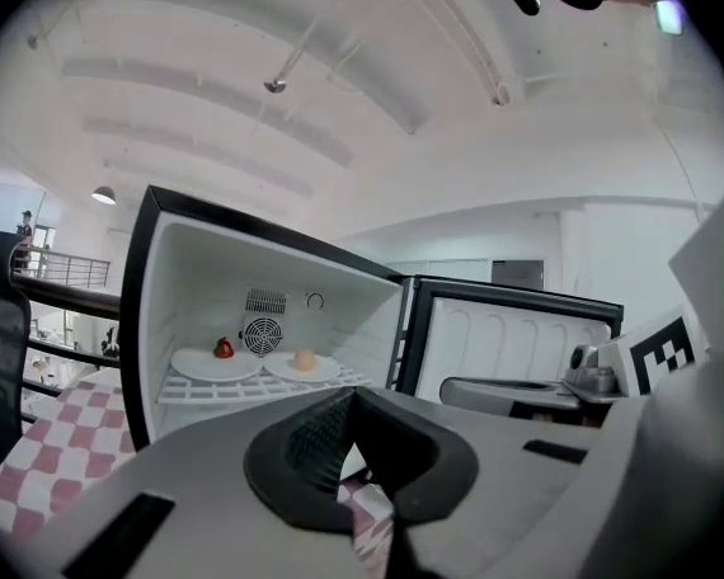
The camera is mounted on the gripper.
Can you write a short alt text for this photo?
A wide-angle view over a grey and black gripper facing a small open fridge in a bright white room.

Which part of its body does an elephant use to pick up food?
An elephant uses its trunk to pick up food.

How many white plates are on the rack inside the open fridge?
There are two white plates on the rack.

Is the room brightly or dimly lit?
The room is brightly lit, with pale light across the white walls and ceiling.

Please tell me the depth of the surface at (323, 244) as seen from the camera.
approximately 0.24 m

